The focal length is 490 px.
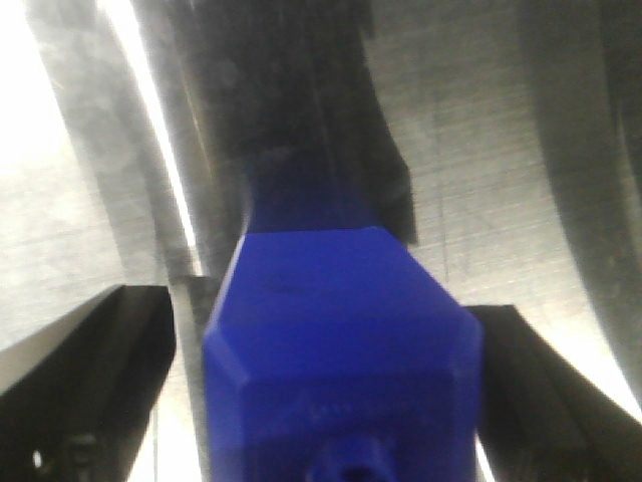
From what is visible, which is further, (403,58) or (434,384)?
(403,58)

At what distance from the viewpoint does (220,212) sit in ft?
0.47

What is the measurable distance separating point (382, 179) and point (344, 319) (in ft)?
0.23

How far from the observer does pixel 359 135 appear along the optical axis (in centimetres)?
13.8

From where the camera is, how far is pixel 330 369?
0.237ft

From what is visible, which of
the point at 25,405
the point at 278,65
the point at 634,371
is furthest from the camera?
the point at 634,371

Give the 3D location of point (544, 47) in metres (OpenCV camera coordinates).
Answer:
(0.064, -0.046, 0.135)

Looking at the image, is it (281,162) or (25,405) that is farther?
(281,162)

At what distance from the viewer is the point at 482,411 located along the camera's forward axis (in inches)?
3.50

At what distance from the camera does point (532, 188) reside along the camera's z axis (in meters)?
0.14

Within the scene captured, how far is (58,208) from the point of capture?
0.14 m

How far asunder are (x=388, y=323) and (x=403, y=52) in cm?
8.3

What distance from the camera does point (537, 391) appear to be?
0.08 metres

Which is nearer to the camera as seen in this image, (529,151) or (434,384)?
(434,384)

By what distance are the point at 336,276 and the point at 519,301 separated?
8.0cm

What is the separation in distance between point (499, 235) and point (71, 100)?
0.13m

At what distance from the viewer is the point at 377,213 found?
144 millimetres

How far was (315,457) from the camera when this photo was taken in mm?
71

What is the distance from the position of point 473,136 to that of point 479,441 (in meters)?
0.08

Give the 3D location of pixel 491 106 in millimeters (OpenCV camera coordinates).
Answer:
(50, -31, 137)

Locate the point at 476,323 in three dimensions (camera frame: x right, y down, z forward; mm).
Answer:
(27, 17, 80)

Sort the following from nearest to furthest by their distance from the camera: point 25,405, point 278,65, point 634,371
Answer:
point 25,405 → point 278,65 → point 634,371

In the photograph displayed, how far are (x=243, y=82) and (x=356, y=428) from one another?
0.09 m
